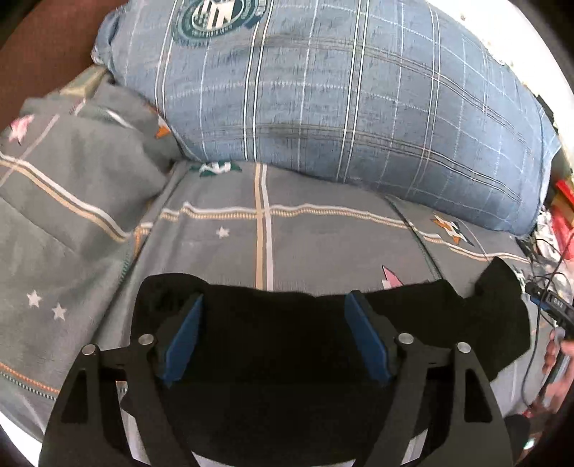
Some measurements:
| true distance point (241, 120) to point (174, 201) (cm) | 16 |
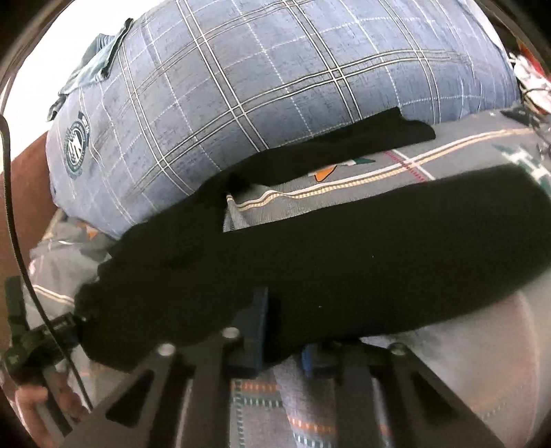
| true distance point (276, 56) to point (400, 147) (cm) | 22 |
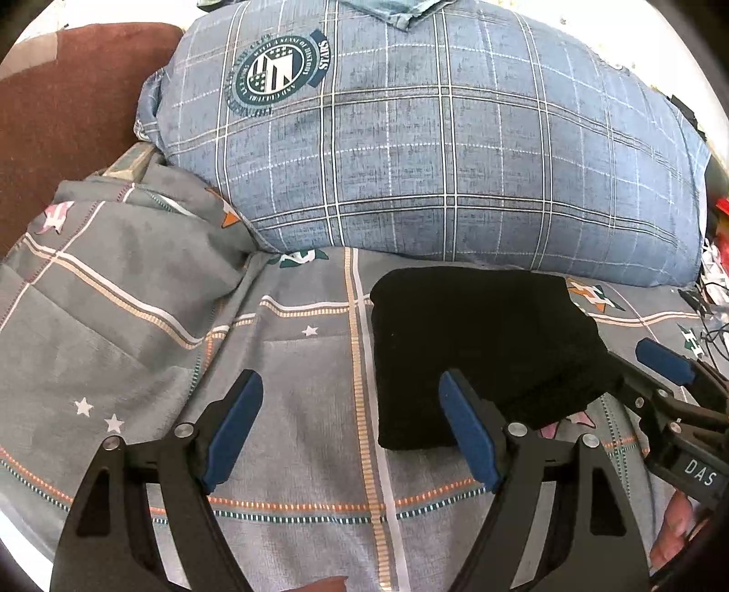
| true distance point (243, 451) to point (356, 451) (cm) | 8 |
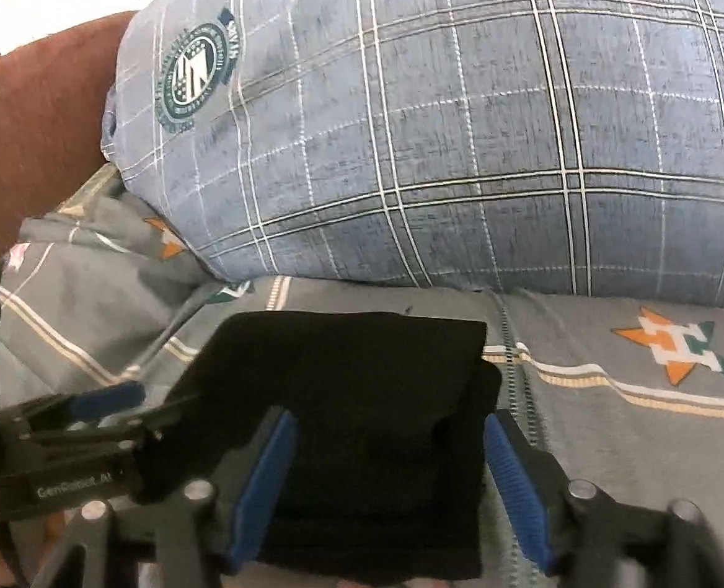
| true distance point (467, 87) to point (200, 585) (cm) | 33 |
